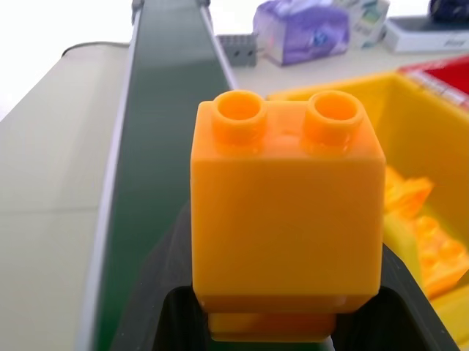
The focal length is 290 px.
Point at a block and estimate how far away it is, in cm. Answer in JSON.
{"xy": [287, 173], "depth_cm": 5.5}
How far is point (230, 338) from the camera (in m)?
0.07
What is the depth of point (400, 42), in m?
0.43
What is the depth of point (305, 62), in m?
0.43
